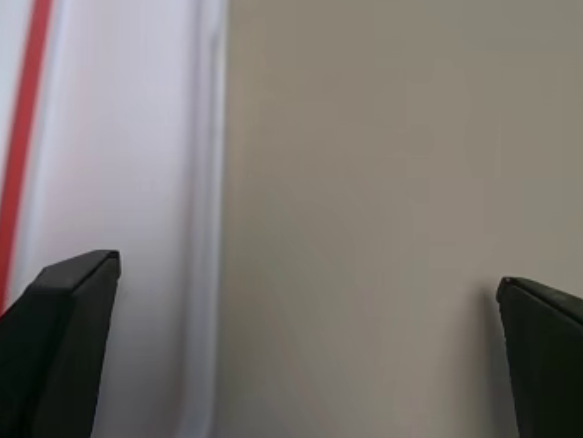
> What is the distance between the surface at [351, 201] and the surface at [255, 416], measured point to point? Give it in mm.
45
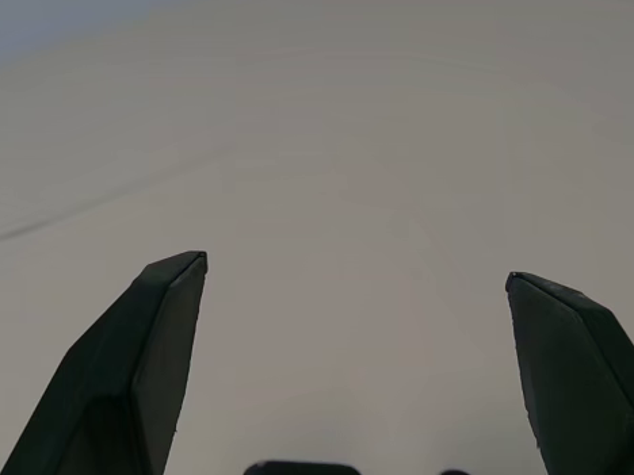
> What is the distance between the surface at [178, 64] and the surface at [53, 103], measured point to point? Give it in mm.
145
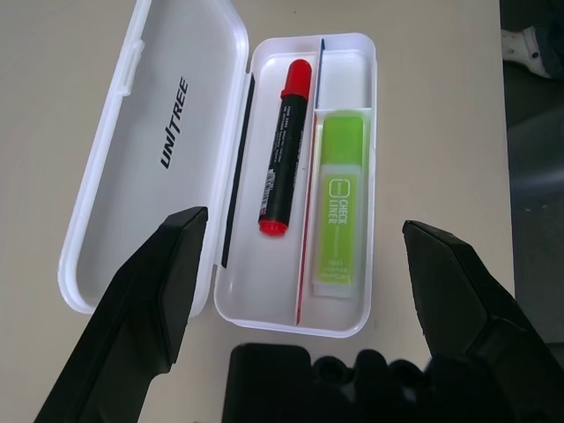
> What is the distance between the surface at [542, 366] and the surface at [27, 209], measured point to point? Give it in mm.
306
